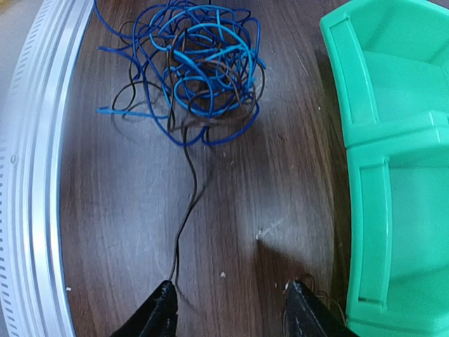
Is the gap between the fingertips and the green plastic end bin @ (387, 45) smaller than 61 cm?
yes
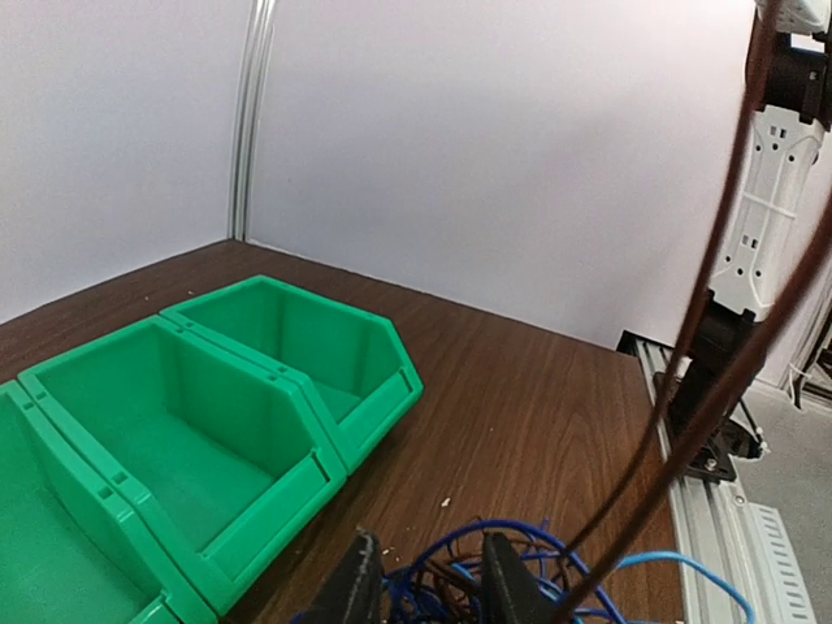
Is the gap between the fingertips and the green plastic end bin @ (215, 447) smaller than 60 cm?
yes
